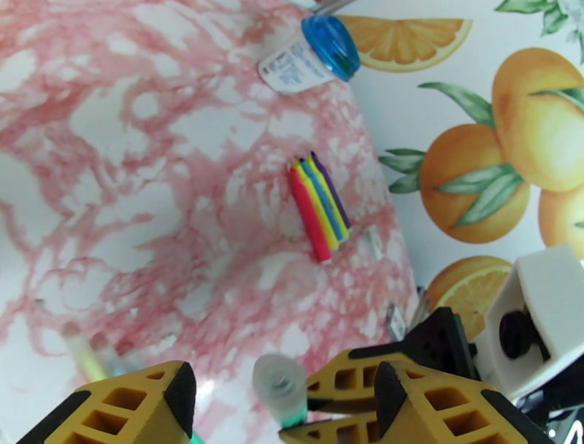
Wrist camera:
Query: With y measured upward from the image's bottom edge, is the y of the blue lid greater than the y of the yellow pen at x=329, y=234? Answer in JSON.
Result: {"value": "yes"}
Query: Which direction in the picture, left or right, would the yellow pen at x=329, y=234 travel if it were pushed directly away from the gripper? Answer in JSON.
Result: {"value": "right"}
